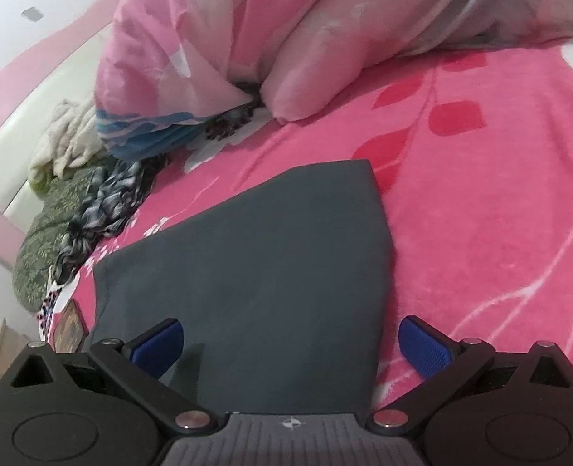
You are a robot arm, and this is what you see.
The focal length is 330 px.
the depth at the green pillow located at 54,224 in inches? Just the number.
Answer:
27.2
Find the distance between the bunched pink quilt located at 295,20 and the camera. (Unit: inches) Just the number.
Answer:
11.1
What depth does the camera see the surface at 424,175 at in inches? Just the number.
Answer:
7.7
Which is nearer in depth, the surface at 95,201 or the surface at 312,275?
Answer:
surface at 312,275
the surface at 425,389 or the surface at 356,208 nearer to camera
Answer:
surface at 425,389
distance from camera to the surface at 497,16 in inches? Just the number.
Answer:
8.1
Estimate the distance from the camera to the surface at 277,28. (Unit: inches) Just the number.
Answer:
11.5
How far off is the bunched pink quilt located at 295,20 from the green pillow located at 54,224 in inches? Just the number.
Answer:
28.8
